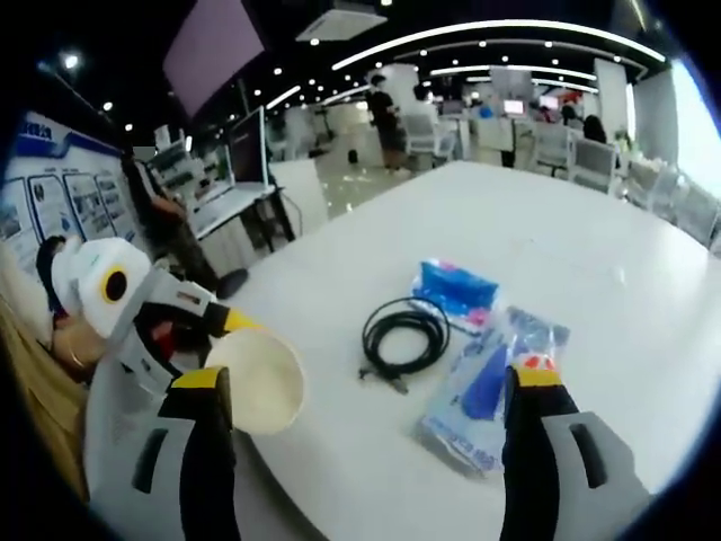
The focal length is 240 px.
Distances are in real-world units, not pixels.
The Euclidean distance from the spot at pixel (x=421, y=197) to the spot at pixel (x=236, y=312) measures 648 millimetres.
Seen from the camera, of the spot at pixel (x=266, y=264) and the spot at pixel (x=381, y=117) the further one is the spot at pixel (x=381, y=117).
The distance separating the spot at pixel (x=471, y=458) and the spot at pixel (x=381, y=117) is roughly 3606 millimetres.
Of the spot at pixel (x=421, y=197) and the spot at pixel (x=479, y=408), nearest the camera position is the spot at pixel (x=479, y=408).
Of the spot at pixel (x=522, y=206) and the spot at pixel (x=236, y=312), the shallower in depth is the spot at pixel (x=236, y=312).
